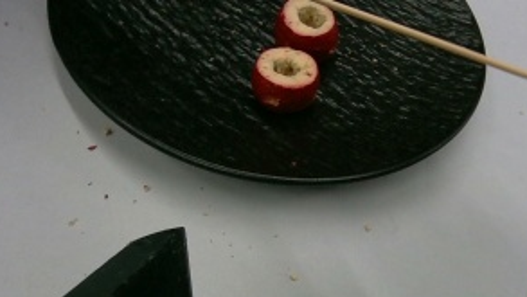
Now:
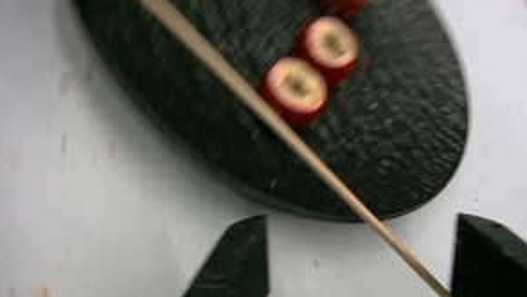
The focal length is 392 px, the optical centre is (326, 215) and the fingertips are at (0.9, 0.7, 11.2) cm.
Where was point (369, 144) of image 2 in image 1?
[382, 97]
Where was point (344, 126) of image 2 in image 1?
[351, 90]
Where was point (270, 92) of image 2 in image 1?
[265, 84]
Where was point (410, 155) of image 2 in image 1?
[429, 92]
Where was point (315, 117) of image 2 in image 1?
[317, 91]
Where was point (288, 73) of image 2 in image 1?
[275, 62]
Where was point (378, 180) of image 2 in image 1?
[402, 127]
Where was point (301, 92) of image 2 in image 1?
[293, 74]
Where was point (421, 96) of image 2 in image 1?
[422, 31]
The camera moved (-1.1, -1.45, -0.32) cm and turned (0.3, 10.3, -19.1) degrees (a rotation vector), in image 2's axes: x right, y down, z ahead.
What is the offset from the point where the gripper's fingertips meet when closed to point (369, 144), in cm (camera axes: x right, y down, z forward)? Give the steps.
In image 1: (382, 97)
Lens distortion: small
Without the rotation = (382, 97) rotated by (-0.3, -10.3, 19.1) degrees = (347, 114)
Parallax in y = 114 − 144 = -30 px
Pixels from centre = 114 − 215 = -101 px
Depth = (focal length × move down − pixels from centre × move ahead) / parallax = (392 × (-1.45) − (-101) × (-0.32)) / (-30) = (-568.4 − 32.32) / (-30) = -600.72 / (-30) = 20.0 cm
Right of the camera = (x − centre x) × depth / focal length = (369 − 326) × 20.0 / 392 = 2.2 cm
Down from the camera = (y − centre y) × depth / focal length = (144 − 215) × 20.0 / 392 = -3.6 cm
Offset = (right, down, depth) − fingertips = (2.2, -3.6, 20.0) − (0.9, 0.7, 11.2) = (1.3, -4.3, 8.8) cm
Would closing now pinch that exact spot? no
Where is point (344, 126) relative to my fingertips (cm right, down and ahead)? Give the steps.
In image 1: (351, 90)
Lens distortion: small
Without the rotation = (351, 90) rotated by (-0.3, -10.3, 19.1) degrees = (321, 96)
Parallax in y = 96 − 126 = -30 px
Pixels from centre = 96 − 215 = -119 px
Depth = (focal length × move down − pixels from centre × move ahead) / parallax = (392 × (-1.45) − (-119) × (-0.32)) / (-30) = (-568.4 − 38.08) / (-30) = -606.48 / (-30) = 20.2 cm
Right of the camera = (x − centre x) × depth / focal length = (344 − 326) × 20.2 / 392 = 0.9 cm
Down from the camera = (y − centre y) × depth / focal length = (126 − 215) × 20.2 / 392 = -4.6 cm
Offset = (right, down, depth) − fingertips = (0.9, -4.6, 20.2) − (0.9, 0.7, 11.2) = (0.0, -5.3, 9.0) cm
Would closing now pinch that exact spot? no
